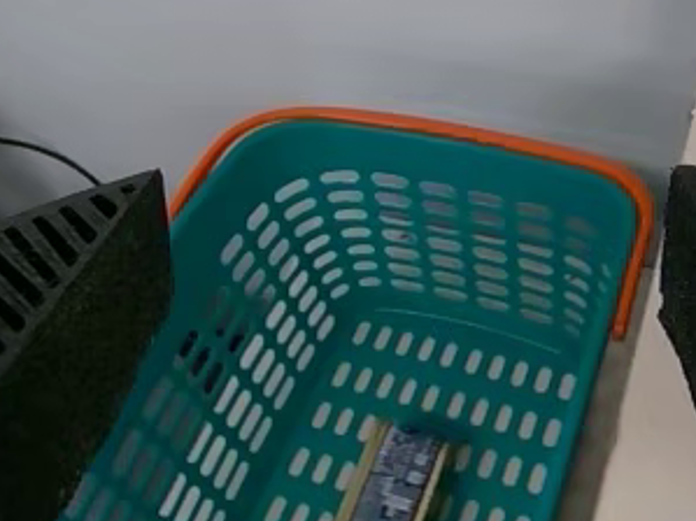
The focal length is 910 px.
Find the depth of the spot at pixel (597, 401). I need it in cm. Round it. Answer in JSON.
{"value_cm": 44}
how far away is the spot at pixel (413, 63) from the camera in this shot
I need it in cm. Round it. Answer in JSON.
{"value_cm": 68}
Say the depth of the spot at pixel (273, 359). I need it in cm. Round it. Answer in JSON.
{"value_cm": 64}
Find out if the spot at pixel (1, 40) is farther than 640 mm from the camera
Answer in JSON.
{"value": true}
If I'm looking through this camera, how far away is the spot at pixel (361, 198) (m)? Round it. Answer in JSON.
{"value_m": 0.63}
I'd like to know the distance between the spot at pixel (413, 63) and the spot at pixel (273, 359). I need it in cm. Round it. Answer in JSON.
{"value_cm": 24}
